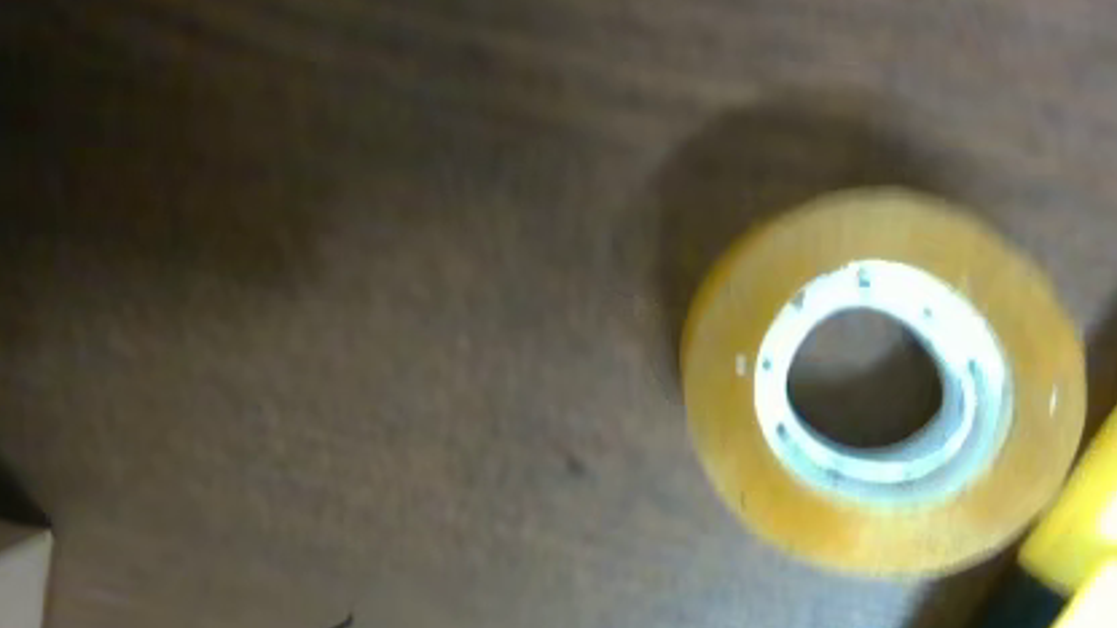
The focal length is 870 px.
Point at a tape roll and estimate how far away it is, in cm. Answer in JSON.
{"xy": [903, 508], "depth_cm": 12.8}
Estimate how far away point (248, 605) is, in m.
0.156
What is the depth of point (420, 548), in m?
0.152
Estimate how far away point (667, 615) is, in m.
0.151
